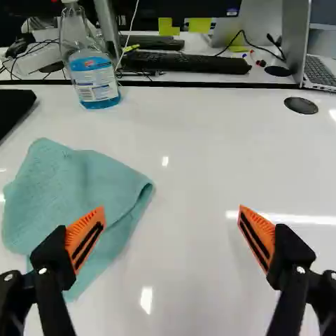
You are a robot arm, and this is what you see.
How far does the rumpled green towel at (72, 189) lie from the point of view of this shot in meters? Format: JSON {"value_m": 0.25}
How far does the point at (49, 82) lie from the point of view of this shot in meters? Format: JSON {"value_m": 0.57}
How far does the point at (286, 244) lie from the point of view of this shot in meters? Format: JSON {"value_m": 0.11}
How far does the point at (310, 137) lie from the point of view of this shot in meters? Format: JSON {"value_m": 0.38}
